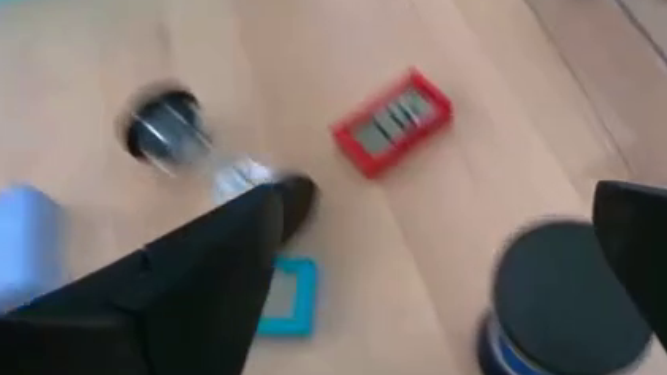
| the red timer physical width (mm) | 37 |
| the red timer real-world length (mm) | 65 |
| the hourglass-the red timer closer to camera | hourglass |
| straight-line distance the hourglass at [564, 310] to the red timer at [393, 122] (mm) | 160 |
